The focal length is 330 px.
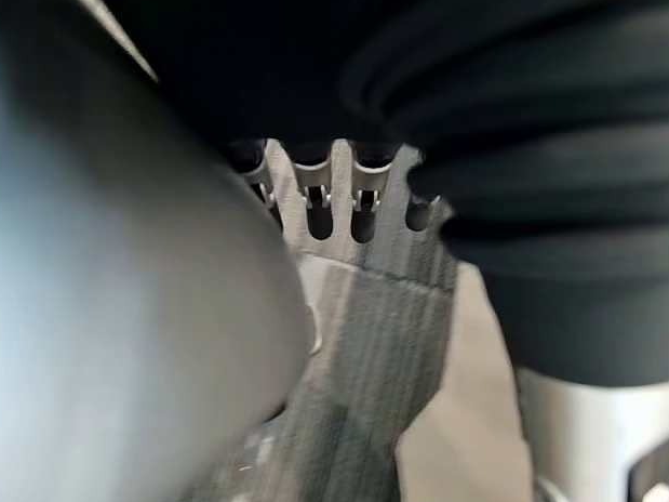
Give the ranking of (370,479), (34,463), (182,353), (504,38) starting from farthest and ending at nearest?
(370,479) > (182,353) > (34,463) > (504,38)

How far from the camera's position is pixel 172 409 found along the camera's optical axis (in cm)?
8.9

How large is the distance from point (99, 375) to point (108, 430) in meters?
0.014

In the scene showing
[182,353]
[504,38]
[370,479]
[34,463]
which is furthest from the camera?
[370,479]

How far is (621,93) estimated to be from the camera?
0.042 meters

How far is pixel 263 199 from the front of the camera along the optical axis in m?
0.138

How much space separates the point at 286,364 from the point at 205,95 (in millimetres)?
94

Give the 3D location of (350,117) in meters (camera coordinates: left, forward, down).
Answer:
(-0.004, 0.074, -0.030)

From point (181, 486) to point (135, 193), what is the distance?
91 mm

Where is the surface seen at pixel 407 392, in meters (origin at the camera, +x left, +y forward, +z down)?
(-0.114, 0.495, 0.218)

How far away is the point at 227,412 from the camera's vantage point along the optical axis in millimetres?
104

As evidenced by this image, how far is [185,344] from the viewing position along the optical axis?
0.090 meters

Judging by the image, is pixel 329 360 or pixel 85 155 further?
pixel 329 360

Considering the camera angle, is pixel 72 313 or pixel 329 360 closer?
pixel 72 313

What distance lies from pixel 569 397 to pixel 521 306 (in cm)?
2.1

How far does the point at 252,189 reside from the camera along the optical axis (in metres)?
0.124

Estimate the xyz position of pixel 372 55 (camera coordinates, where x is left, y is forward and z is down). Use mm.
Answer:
(-6, 55, -32)

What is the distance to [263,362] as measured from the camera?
114 mm

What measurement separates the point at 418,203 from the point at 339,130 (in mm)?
104

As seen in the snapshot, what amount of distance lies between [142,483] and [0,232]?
0.072 m

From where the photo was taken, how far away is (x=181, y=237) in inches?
3.61

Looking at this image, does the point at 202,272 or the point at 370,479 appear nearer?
the point at 202,272

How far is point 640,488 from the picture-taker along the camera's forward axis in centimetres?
6.3
